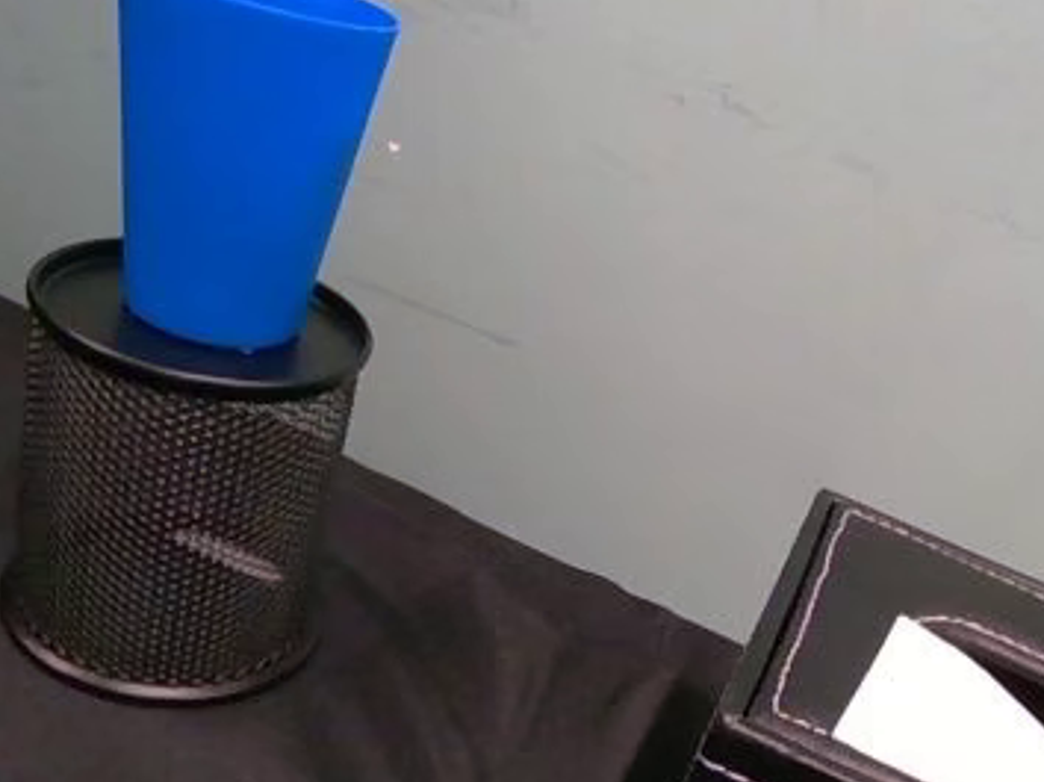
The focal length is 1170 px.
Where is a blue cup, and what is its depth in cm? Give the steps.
Location: (252, 66)
Endpoints: (121, 118), (343, 189)
Size in the image = √((343 - 121)² + (189 - 118)²) = 233 px
Physical size ≈ 5.1 cm
Distance from the camera = focal length · physical size / size in the image = 1170 · 5.1 / 233 = 25.6 cm
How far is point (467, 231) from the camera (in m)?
0.705
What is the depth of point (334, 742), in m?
0.315
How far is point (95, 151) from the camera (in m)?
0.772
